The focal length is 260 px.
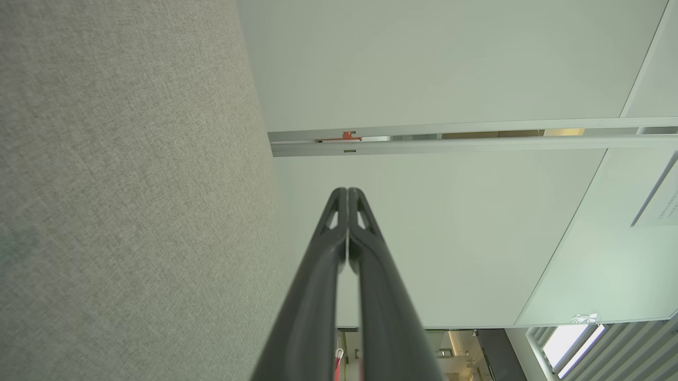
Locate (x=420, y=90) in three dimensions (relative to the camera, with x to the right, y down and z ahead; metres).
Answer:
(0.206, -0.233, 0.666)

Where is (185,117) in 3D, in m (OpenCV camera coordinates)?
(-0.130, -0.053, 0.214)

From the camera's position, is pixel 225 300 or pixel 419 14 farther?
pixel 419 14

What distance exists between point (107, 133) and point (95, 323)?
10.8cm

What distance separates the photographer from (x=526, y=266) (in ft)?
3.193

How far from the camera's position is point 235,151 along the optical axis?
11.71 inches

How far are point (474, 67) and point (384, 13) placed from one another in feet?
0.834

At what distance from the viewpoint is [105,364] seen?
141 millimetres

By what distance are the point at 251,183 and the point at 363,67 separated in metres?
0.458

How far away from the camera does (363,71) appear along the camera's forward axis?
2.130 feet

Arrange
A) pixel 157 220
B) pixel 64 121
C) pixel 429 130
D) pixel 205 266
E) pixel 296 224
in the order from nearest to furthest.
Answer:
pixel 64 121 → pixel 157 220 → pixel 205 266 → pixel 429 130 → pixel 296 224

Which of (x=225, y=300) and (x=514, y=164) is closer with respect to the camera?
(x=225, y=300)

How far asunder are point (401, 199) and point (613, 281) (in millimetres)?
978

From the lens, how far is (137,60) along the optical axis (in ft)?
0.548

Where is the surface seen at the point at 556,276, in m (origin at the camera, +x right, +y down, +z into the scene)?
(0.871, 0.388, 1.013)

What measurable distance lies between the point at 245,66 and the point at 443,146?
58.6cm

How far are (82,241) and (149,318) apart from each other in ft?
0.243

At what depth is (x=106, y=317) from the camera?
0.142 metres

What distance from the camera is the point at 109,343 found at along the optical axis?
0.472ft

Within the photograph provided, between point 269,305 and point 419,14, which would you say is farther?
point 419,14

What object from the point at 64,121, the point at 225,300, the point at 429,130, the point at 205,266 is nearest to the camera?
the point at 64,121

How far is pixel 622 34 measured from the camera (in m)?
0.566

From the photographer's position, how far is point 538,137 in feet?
2.348
